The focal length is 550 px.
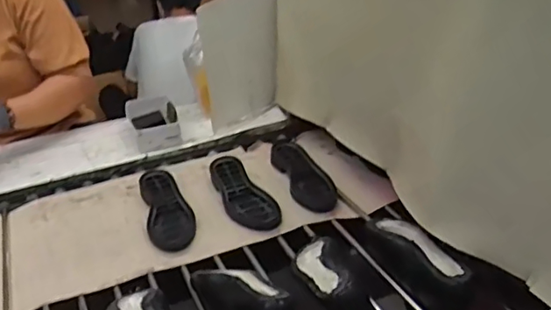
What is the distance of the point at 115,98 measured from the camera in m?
2.415

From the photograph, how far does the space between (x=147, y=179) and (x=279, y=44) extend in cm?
47.2

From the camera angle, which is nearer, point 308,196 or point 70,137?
point 308,196

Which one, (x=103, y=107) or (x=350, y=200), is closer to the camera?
(x=350, y=200)

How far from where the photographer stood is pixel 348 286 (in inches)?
27.64

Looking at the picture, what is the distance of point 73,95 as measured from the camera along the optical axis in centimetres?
129.2

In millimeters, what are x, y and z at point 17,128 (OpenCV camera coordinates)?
(-586, -60, 1220)

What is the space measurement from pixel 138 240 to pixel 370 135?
47.0 cm

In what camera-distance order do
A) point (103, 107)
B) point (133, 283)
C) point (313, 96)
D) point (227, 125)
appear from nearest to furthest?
point (133, 283), point (313, 96), point (227, 125), point (103, 107)

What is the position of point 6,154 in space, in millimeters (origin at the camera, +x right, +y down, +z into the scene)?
(-614, -1, 1220)

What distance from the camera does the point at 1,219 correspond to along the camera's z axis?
108.2cm

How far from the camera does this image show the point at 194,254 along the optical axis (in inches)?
36.80

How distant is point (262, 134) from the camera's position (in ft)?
4.541

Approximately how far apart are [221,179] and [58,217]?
337 mm

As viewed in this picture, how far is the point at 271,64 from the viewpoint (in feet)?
4.536

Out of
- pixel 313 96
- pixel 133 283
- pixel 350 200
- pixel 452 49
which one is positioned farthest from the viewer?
pixel 313 96

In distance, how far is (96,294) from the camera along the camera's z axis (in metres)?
0.872

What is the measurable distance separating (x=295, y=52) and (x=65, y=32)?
1.827 feet

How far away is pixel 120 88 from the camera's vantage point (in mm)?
2425

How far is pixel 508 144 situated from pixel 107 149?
86.4 cm

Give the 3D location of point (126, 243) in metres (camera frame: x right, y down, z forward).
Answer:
(-0.273, 0.162, 0.976)

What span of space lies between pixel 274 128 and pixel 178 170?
0.277 meters

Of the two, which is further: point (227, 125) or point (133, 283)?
point (227, 125)
